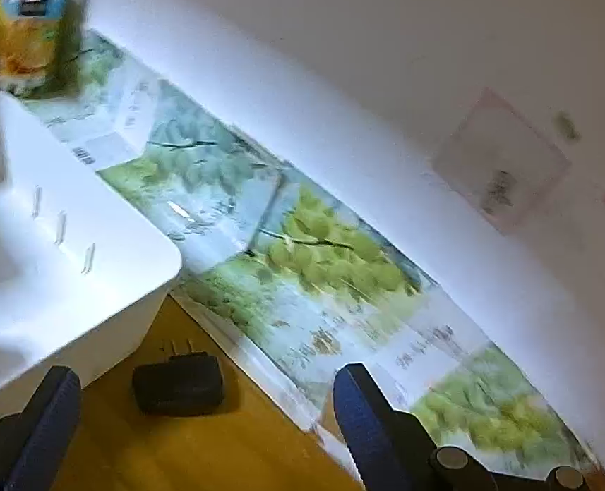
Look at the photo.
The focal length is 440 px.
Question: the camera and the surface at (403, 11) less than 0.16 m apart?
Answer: No.

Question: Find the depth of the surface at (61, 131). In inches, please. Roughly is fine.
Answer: Close to 17 in.

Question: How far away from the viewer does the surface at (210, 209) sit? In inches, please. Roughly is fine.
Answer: 17 in.

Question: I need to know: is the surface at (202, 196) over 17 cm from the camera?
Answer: Yes.

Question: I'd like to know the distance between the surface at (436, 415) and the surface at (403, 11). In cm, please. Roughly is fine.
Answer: Around 33 cm, point to point.

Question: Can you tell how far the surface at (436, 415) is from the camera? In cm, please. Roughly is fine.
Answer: The depth is 36 cm.

